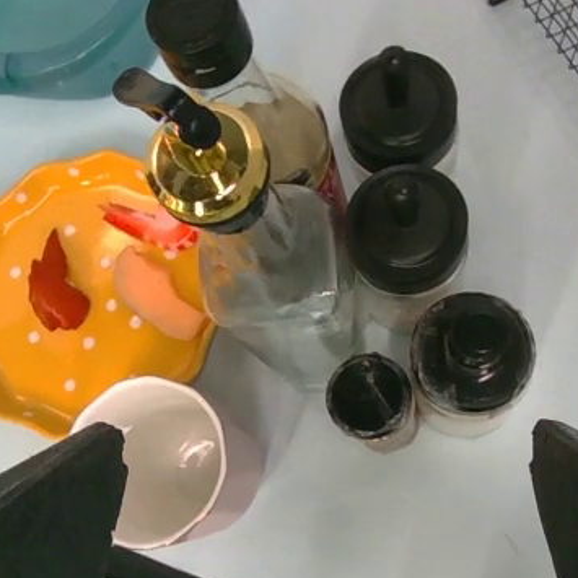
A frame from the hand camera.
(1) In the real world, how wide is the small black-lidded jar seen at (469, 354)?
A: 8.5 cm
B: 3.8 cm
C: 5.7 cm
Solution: C: 5.7 cm
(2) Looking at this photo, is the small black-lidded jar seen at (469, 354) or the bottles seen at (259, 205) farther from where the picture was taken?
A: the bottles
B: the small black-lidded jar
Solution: B: the small black-lidded jar
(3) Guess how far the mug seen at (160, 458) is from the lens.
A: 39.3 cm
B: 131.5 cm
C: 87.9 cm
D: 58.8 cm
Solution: A: 39.3 cm
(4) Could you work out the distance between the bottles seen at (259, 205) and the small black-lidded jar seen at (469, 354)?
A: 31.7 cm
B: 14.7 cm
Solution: B: 14.7 cm
